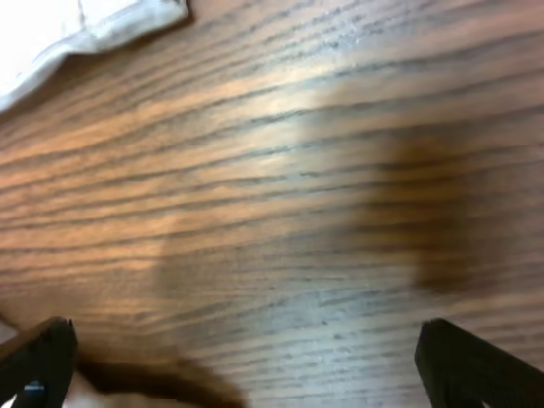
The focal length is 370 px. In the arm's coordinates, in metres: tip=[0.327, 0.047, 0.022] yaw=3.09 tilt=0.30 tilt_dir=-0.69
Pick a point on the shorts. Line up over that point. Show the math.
Shorts: pixel (1, 57)
Going straight down, the gripper lands at: (268, 283)
Offset right in the picture ≈ -0.100 m
Offset up in the picture ≈ 0.075 m
Picture right, in the arm's axes = (cos(yaw), sin(yaw)) = (cos(3.09), sin(3.09)) = (-0.999, 0.052)
Picture up, in the arm's axes = (-sin(yaw), cos(yaw)) = (-0.052, -0.999)
Move = offset right · picture right + offset up · picture up = -0.100 · (-0.999, 0.052) + 0.075 · (-0.052, -0.999) = (0.096, -0.080) m
Goal = tip + move = (0.327, 0.047) + (0.096, -0.080) = (0.423, -0.033) m
Distance to move = √(0.096² + (-0.080)²) = 0.125 m
Lined up to begin with (within 0.02 m)? 0.125 ≥ 0.02, so no
